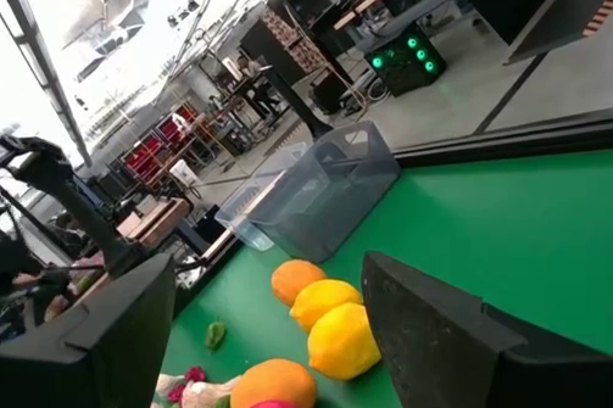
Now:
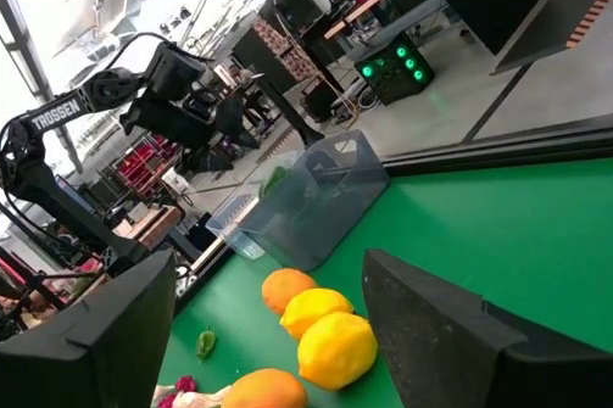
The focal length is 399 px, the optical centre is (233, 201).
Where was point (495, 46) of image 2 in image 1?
[509, 36]
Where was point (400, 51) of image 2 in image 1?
[411, 42]
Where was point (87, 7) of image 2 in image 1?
[94, 0]
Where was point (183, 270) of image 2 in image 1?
[192, 262]
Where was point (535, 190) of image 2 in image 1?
[549, 181]
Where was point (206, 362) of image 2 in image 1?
[215, 353]
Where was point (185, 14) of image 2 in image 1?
[193, 5]
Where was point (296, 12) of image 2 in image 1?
[305, 3]
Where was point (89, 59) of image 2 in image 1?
[97, 51]
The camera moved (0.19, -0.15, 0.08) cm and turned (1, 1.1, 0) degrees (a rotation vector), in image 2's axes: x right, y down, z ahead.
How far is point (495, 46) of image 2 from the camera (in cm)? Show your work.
In image 1: (509, 36)
Lens distortion: small
Without the rotation = (509, 36) rotated by (-1, -1.1, 0) degrees = (496, 46)
Shift in x = 496 - 495 = 1 px, too small to triangulate
Depth by eye: about 275.7 cm
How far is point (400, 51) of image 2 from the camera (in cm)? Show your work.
In image 1: (411, 42)
Lens distortion: small
Without the rotation = (411, 42) rotated by (-1, -1.1, 0) degrees = (401, 51)
Shift in x = 401 - 400 = 1 px, too small to triangulate
Depth by eye: about 311.4 cm
